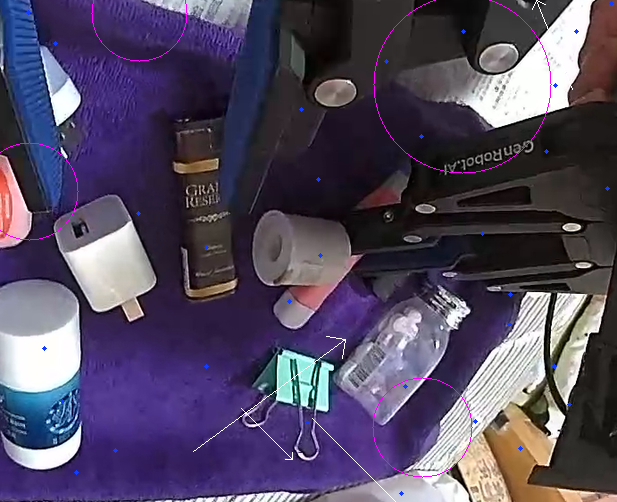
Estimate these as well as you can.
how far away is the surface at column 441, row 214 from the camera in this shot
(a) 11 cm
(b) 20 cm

b

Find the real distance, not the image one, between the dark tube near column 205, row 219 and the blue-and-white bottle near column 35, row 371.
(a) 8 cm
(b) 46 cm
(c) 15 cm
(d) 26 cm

a

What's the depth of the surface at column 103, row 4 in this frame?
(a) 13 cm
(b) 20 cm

a

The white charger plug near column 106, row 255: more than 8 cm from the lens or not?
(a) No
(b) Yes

b

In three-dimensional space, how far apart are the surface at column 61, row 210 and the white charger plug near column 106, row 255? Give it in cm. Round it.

3 cm

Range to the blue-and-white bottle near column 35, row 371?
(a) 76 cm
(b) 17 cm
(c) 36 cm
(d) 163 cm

b

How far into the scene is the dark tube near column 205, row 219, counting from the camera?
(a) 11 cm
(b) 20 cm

b

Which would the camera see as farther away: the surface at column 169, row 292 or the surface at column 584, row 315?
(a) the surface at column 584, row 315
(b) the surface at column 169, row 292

a

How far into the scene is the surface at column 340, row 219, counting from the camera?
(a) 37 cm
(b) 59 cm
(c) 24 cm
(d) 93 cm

c

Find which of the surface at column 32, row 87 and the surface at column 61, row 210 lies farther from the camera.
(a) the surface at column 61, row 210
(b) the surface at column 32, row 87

a

